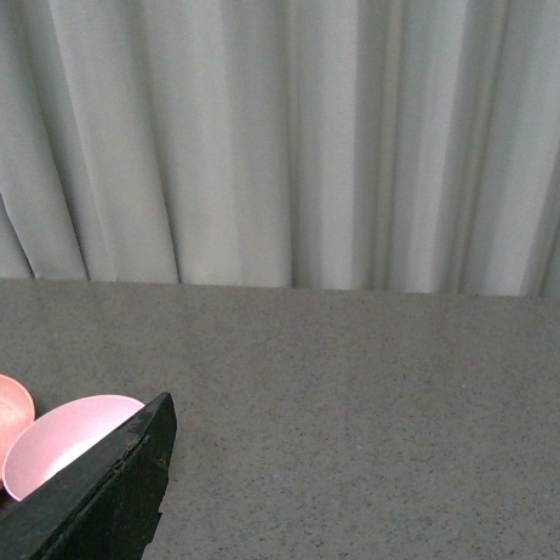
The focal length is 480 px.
### Compute the x-y correction (end-effector frame, no approach) needed to point the gripper at the plate at (72, 429).
Options: right 24.6 cm, down 26.4 cm | left 24.6 cm, down 26.4 cm | left 24.6 cm, up 26.4 cm | right 24.6 cm, up 26.4 cm
left 24.6 cm, down 26.4 cm

### How far ahead of your fingertips is the plate at (72, 429), counting only the way the gripper faces?
Options: 25.1 cm | 12.3 cm
25.1 cm

